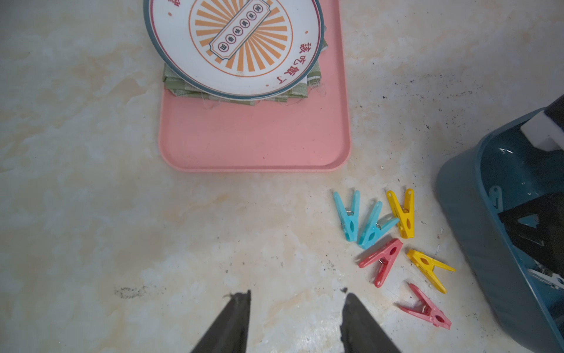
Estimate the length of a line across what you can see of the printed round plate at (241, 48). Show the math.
Real span ≈ 17.7 cm
Opposite edges: (157, 50), (320, 50)
Span in pixels = 320 - 157 = 163 px
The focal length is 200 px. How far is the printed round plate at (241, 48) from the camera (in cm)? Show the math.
Distance from the camera = focal length · real span / span in pixels = 200 · 17.7 / 163 = 21.7 cm
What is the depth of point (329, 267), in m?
0.220
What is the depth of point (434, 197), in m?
0.249
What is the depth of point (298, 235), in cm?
22.2
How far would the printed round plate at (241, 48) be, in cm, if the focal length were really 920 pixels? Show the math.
Distance from the camera = focal length · real span / span in pixels = 920 · 17.7 / 163 = 99.9 cm
